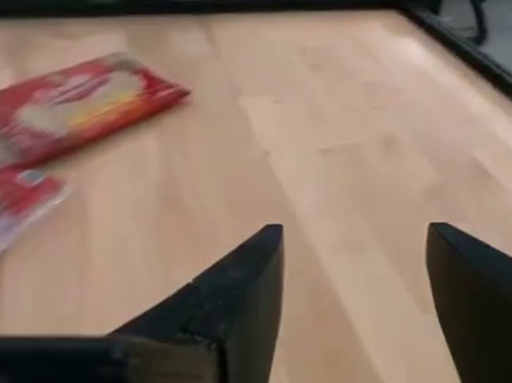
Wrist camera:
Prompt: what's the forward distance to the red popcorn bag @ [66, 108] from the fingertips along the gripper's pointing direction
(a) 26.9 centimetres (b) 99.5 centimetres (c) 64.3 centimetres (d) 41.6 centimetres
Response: (a) 26.9 centimetres

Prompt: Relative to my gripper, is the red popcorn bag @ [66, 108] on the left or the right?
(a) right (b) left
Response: (b) left

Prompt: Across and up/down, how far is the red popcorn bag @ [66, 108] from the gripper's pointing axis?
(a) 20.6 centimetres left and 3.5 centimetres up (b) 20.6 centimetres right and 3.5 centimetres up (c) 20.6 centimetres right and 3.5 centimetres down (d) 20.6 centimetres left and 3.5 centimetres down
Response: (d) 20.6 centimetres left and 3.5 centimetres down

